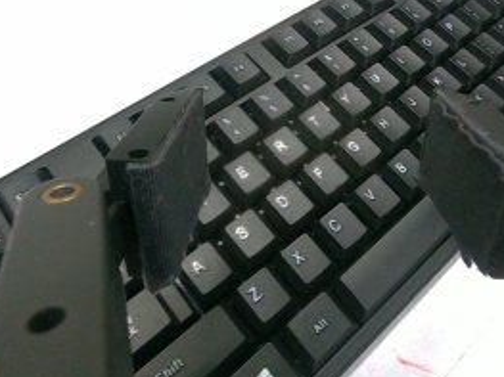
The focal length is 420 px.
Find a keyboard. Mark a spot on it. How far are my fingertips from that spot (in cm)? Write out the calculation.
Where the fingertips would meet: pixel (306, 140), depth: about 10.8 cm
Keyboard: pixel (503, 18), depth: about 22.1 cm
Ahead = object depth - fingertip depth = 22.1 - 10.8 = 11.3 cm
Right of the fingertips: about 11.1 cm
Down from the fingertips: about -7.1 cm
Total distance = sqrt(ahead^2 + right^2 + down^2) = sqrt(11.3^2 + 11.1^2 + (-7.1)^2) = 17.4 cm
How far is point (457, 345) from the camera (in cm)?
15.4
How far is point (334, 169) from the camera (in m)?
0.161
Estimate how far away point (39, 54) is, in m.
0.198
